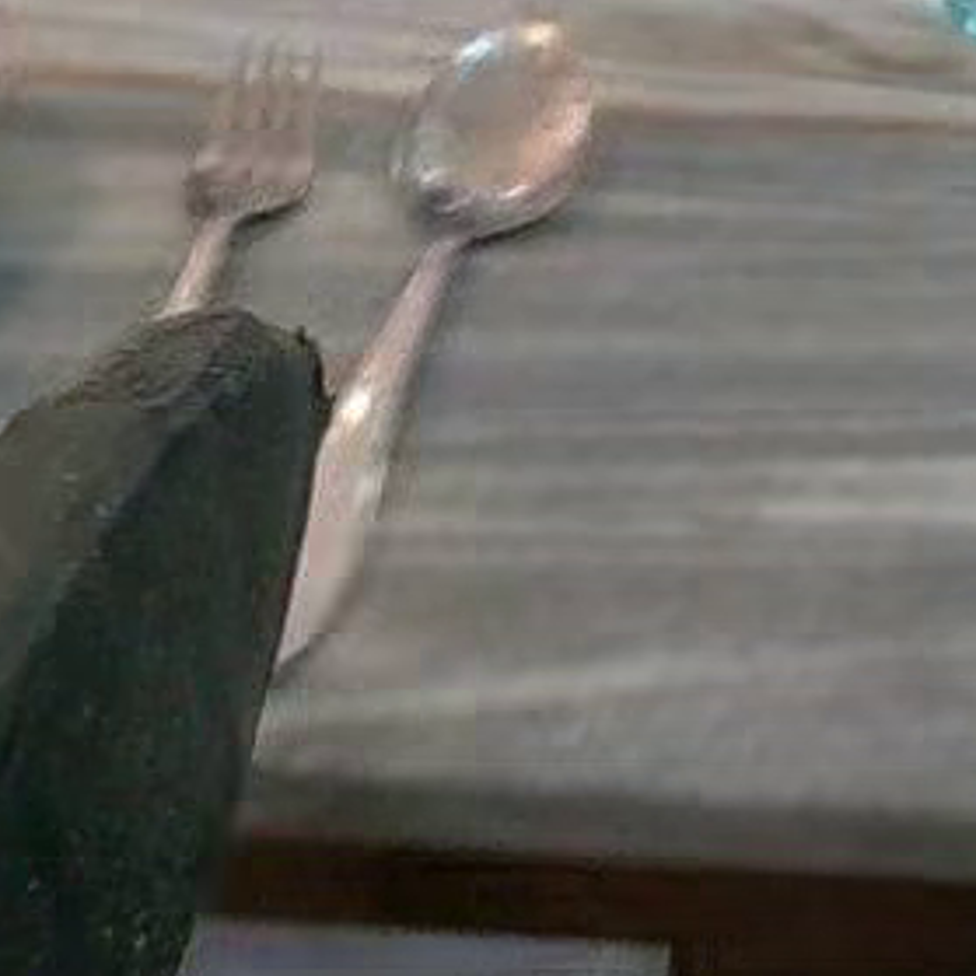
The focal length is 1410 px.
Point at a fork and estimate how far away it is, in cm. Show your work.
Pixel: (253, 169)
Edge pixels: (191, 174), (304, 197)
Span in the image = √((304 − 191)² + (197 − 174)²) = 115 px
True span ≈ 2.5 cm
Distance from the camera = focal length × true span ÷ span in the image = 1410 × 2.5 ÷ 115 = 30.7 cm
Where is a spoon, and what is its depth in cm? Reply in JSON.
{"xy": [494, 145], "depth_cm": 30.3}
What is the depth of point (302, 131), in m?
0.318
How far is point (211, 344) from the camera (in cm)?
8.9
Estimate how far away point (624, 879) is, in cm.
19.6
